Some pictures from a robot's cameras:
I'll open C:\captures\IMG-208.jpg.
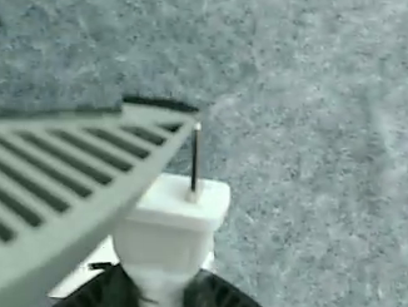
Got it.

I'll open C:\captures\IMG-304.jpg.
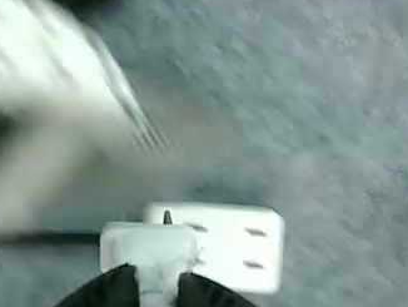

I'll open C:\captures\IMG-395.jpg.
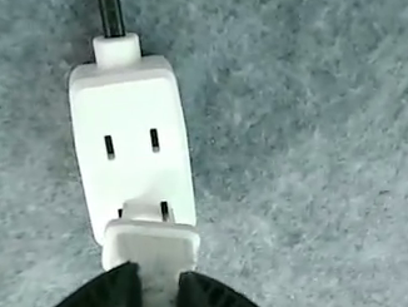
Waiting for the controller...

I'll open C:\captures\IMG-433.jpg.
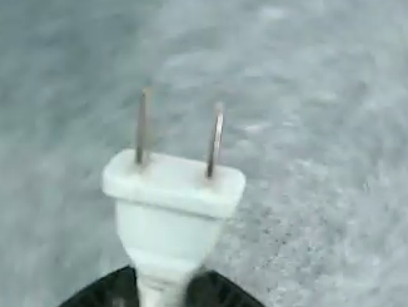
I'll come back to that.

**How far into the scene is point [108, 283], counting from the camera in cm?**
11.7cm

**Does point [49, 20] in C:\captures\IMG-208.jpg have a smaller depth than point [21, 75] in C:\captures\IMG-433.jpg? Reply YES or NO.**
NO

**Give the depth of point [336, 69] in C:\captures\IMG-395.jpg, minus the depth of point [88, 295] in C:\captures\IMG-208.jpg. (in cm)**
9.1cm

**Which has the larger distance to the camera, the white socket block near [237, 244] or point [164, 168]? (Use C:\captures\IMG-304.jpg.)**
Point [164, 168]

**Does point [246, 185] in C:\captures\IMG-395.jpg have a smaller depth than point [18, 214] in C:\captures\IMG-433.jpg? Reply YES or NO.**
NO

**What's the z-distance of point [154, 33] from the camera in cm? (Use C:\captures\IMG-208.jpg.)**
19.8cm

